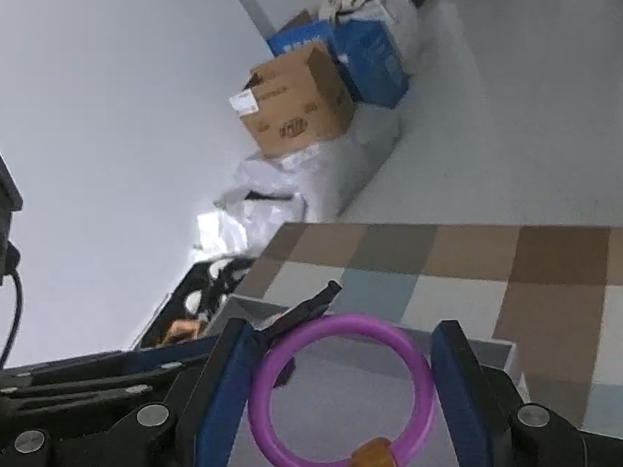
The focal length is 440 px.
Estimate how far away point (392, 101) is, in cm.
139.0
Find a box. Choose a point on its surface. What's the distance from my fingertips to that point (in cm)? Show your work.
Where the fingertips would meet: pixel (348, 337), depth ≈ 12.9 cm
Box: pixel (296, 102), depth ≈ 109.7 cm
Ahead = object depth − fingertip depth = 109.7 − 12.9 = 96.8 cm
Right of the fingertips ≈ -12.7 cm
Down from the fingertips ≈ -33.2 cm
Straight-line distance = √(ahead² + right² + down²) = √(96.8² + (-12.7)² + (-33.2)²) = 103.1 cm
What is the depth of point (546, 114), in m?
1.042
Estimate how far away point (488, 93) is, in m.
1.229
